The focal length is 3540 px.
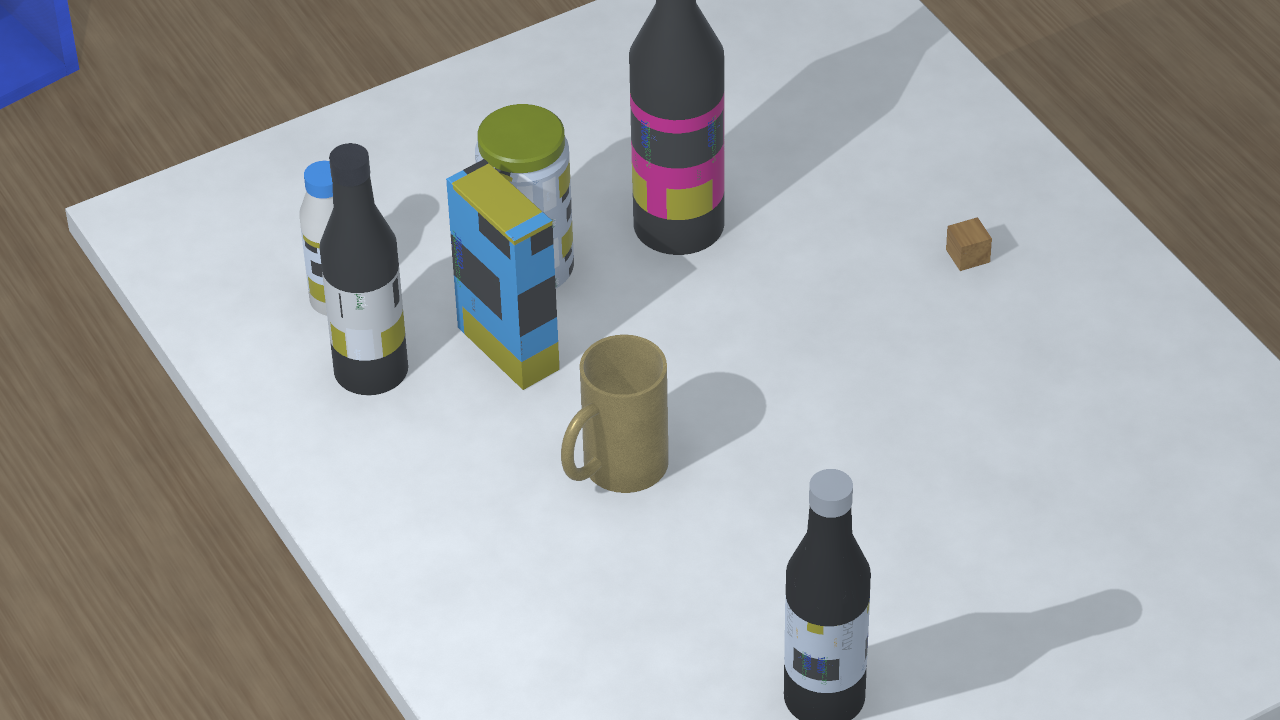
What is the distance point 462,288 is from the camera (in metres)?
2.824

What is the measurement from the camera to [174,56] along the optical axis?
4.200 metres

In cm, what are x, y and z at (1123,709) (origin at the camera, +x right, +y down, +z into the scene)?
(35.3, 25.5, 258.7)

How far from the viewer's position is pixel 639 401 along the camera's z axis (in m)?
2.671

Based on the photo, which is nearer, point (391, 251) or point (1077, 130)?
point (391, 251)

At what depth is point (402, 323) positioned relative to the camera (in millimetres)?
2795

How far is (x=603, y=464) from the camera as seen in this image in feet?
8.942

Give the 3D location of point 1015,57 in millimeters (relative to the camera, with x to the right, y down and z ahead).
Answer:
(443, -357, 4172)

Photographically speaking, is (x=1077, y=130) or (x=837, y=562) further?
(x=1077, y=130)

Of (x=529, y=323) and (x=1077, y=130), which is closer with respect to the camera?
(x=529, y=323)

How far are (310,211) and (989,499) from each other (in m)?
0.582

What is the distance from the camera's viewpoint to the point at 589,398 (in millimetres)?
2684

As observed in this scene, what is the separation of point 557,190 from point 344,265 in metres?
0.199

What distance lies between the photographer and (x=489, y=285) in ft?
9.112

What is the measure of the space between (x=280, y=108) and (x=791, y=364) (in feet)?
4.714

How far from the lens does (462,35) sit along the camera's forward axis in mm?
4217

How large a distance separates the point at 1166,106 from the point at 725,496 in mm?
1528
